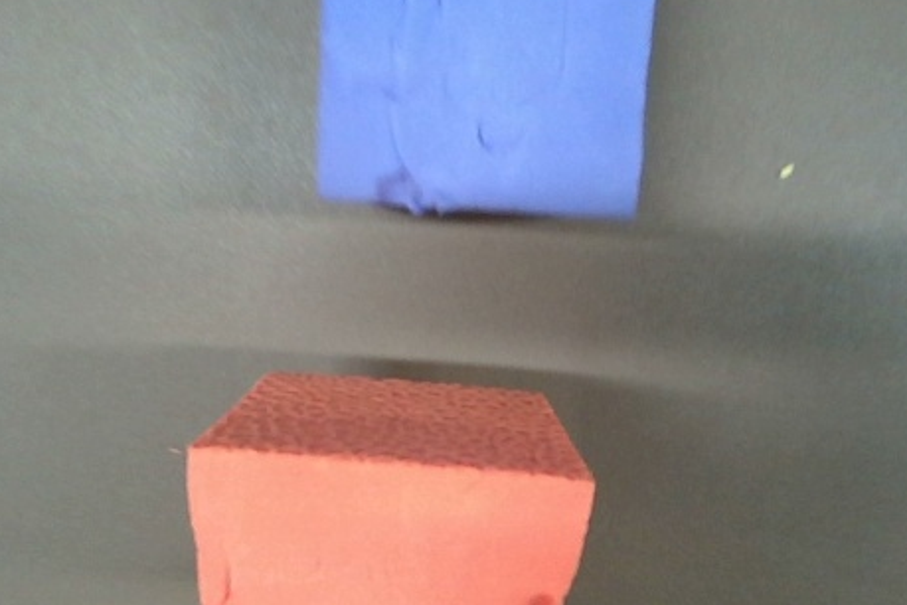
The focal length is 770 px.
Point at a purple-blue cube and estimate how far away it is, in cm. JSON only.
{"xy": [491, 2], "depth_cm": 13.9}
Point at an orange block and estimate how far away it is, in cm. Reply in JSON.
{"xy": [388, 526], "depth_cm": 11.2}
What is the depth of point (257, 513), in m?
0.111
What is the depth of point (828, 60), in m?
0.192
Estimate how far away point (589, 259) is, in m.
0.206
